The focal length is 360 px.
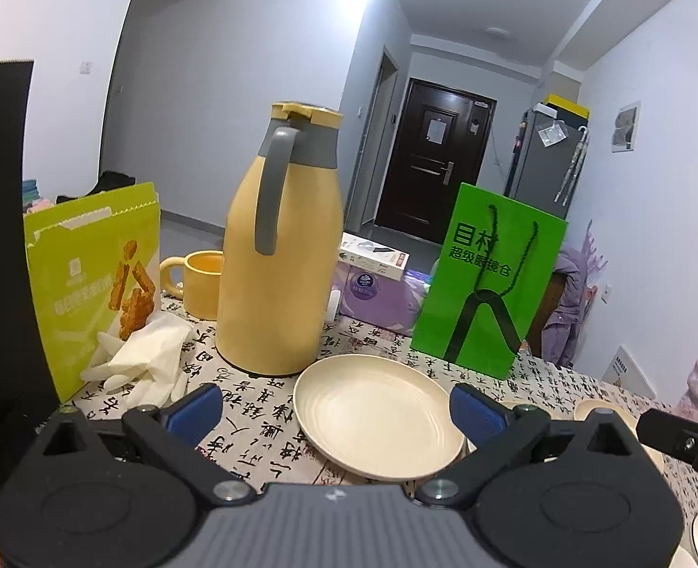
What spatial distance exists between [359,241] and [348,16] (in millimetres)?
2632

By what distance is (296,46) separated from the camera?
245.2 centimetres

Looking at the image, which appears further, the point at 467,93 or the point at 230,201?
the point at 467,93

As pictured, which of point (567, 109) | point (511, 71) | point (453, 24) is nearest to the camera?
point (567, 109)

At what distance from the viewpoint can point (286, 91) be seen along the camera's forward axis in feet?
8.53

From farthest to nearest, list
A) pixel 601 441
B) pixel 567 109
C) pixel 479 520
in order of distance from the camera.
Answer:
pixel 567 109, pixel 601 441, pixel 479 520

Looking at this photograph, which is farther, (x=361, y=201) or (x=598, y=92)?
(x=361, y=201)

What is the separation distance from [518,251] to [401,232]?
462.1cm

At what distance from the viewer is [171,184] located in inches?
124.94

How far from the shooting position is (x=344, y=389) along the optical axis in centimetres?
44.1

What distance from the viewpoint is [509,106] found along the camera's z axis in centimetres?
404.6

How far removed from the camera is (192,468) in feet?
0.21

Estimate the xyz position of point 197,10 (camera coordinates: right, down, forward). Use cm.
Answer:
(-146.6, -275.7, 253.5)

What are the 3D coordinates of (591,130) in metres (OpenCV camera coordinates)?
(2.083, -1.333, 2.322)

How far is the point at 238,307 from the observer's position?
0.40m

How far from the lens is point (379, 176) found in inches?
183.00

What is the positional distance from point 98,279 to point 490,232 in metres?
0.52

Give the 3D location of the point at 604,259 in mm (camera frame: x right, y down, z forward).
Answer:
(1586, -168, 1798)

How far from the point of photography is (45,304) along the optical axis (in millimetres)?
243

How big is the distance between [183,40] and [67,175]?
1890mm

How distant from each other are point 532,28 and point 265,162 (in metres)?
3.83

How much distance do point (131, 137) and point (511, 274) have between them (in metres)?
4.08

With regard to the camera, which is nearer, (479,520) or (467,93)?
(479,520)
